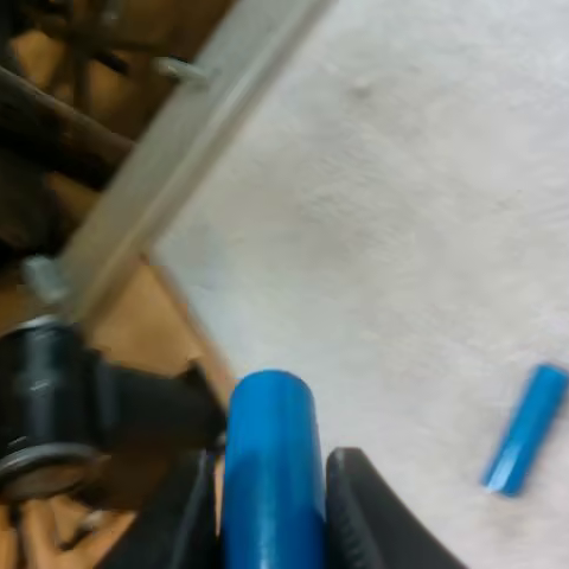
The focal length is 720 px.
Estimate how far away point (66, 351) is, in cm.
37.1
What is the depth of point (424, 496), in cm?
38.5
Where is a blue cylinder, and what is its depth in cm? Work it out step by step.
Location: (548, 385)
Edge pixels: (499, 491), (556, 367)
Span in the image = √((556 − 499)² + (491 − 367)²) = 136 px
True span ≈ 6.5 cm
Distance = focal length × true span ÷ span in the image = 720 × 6.5 ÷ 136 = 34.4 cm
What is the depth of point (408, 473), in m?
0.394
